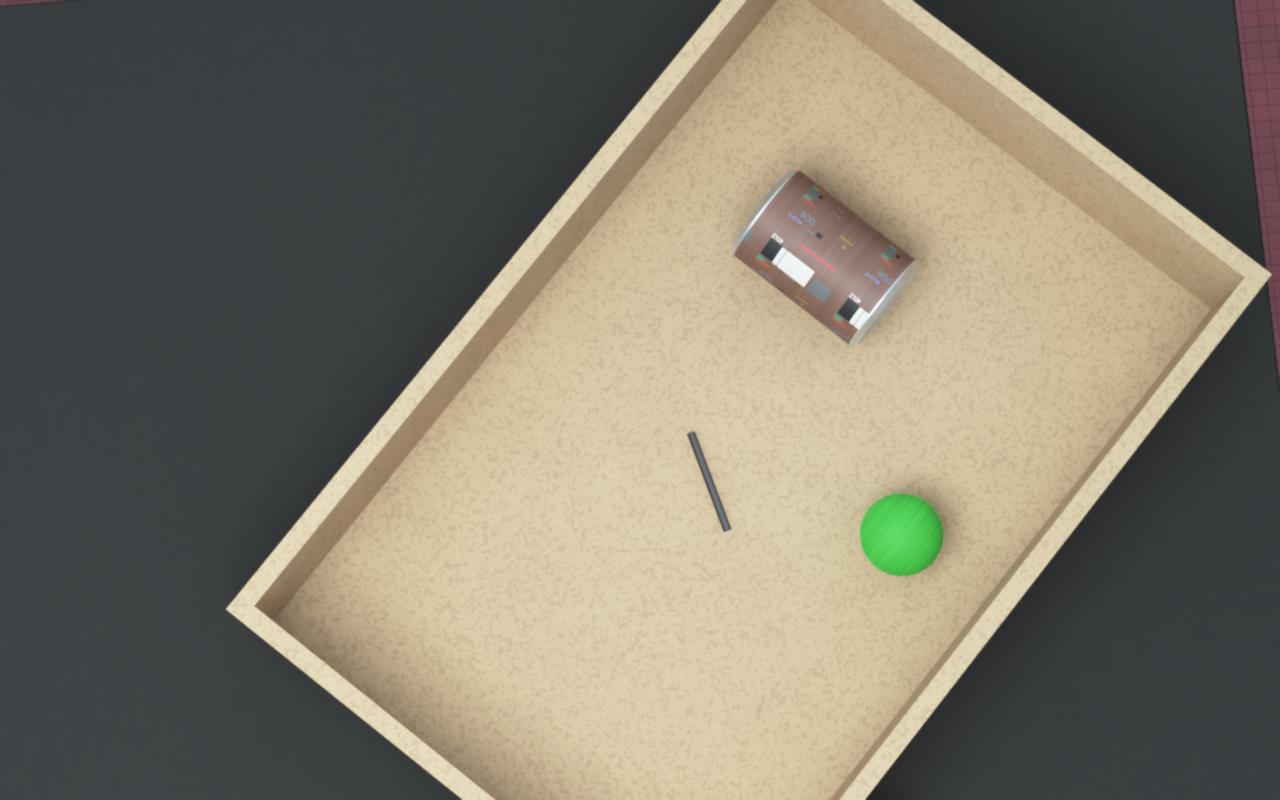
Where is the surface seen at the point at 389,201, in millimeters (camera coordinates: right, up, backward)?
(-176, 140, -2132)

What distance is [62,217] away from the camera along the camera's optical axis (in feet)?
6.985

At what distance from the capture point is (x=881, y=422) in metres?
2.107

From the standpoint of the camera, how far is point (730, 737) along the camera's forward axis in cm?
207.4

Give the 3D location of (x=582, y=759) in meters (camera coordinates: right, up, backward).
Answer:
(-0.039, -0.245, -2.071)

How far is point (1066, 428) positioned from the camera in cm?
210.7

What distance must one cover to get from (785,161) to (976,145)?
0.135m

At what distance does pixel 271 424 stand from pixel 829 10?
48.7 cm

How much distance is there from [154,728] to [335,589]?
0.509 feet

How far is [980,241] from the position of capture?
212.6cm

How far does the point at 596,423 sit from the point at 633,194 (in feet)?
0.540

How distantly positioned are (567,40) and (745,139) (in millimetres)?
145

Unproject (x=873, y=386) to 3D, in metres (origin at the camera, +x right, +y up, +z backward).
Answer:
(0.162, 0.009, -2.111)

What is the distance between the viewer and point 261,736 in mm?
2075

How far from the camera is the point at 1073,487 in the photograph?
2.085 metres

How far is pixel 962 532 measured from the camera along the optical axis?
209.6 centimetres

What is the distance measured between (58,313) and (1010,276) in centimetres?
66.6

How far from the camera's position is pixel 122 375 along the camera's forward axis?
2112 millimetres
